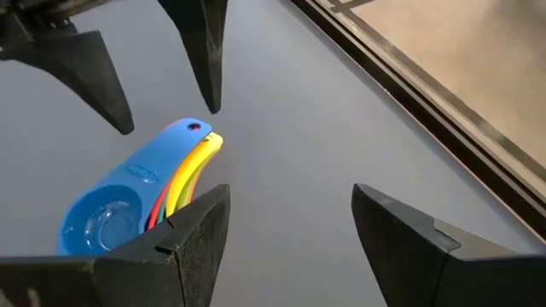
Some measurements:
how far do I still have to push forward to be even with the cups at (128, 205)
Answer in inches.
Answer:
2.2 inches
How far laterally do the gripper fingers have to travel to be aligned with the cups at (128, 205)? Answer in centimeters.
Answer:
left: 10.0 centimeters
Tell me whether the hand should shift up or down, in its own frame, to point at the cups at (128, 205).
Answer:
down
